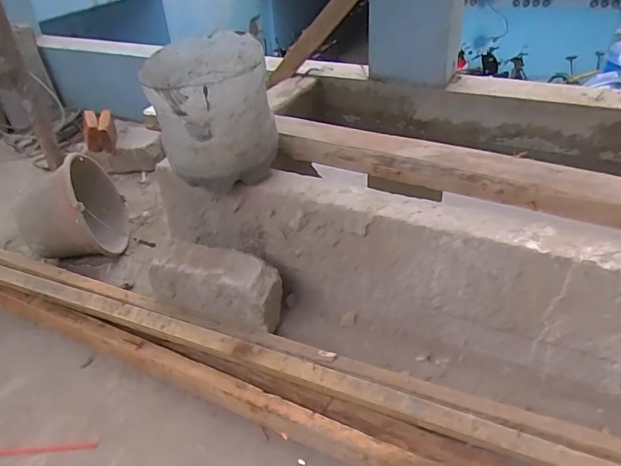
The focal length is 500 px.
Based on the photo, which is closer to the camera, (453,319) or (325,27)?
(453,319)

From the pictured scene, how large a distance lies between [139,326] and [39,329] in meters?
0.30

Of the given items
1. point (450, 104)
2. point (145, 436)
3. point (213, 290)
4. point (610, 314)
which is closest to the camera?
point (610, 314)

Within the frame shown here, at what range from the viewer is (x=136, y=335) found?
105.4 centimetres

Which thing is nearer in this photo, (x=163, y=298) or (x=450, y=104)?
(x=163, y=298)

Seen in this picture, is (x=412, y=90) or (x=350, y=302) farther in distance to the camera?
(x=412, y=90)

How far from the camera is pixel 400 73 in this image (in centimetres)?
153.3

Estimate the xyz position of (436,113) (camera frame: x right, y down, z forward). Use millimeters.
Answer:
(391, -371, 1541)

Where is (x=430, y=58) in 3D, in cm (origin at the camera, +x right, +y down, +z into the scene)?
(35.5, -51.4, 146.4)

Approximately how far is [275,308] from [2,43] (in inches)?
36.95

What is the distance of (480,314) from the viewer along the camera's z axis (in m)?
0.98

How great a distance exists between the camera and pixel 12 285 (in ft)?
3.84

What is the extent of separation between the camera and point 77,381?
1.04 m

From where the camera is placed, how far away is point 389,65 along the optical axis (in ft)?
5.05

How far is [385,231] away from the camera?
38.07 inches

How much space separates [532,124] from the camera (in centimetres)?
143.5

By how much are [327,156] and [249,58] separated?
0.27 metres

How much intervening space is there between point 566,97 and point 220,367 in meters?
1.17

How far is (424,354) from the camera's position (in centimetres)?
107.4

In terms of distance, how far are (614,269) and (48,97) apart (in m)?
2.03

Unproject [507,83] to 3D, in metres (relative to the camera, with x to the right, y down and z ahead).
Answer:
(0.591, -0.449, 1.491)

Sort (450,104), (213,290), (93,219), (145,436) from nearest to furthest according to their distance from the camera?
(145,436), (213,290), (93,219), (450,104)

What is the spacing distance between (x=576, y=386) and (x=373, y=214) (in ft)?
1.67
